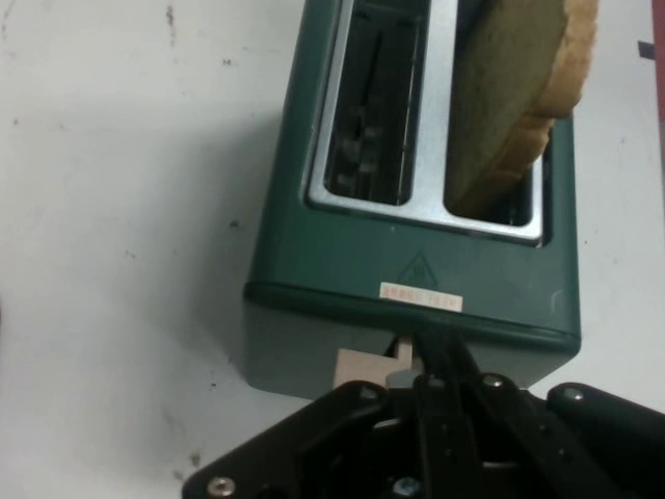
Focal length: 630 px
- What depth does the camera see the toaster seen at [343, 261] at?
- 0.230 metres
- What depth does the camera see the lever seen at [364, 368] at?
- 0.229 metres
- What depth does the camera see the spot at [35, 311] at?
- 0.373 metres
